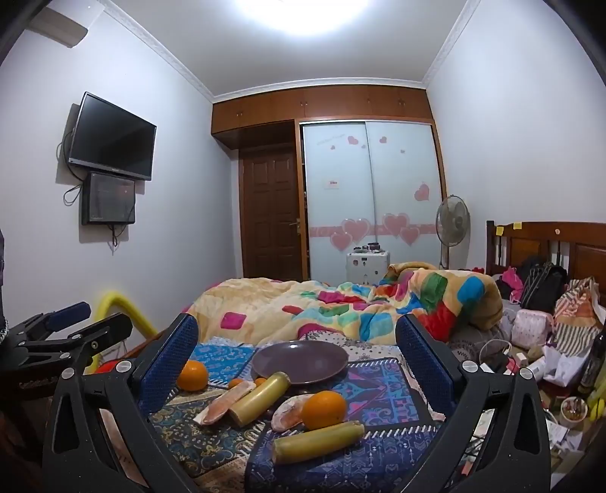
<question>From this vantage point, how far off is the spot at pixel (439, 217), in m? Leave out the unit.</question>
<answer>1.60</answer>
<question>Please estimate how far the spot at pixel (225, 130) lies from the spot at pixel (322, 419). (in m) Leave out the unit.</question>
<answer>2.80</answer>
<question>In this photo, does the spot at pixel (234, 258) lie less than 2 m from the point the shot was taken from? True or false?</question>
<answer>false</answer>
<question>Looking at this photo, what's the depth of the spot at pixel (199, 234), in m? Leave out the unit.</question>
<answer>2.22</answer>
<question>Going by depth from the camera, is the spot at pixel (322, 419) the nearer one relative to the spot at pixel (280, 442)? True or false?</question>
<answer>false</answer>
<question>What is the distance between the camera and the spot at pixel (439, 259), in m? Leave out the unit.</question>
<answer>2.07</answer>
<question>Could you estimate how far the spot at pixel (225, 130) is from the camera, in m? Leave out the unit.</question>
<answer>2.36</answer>
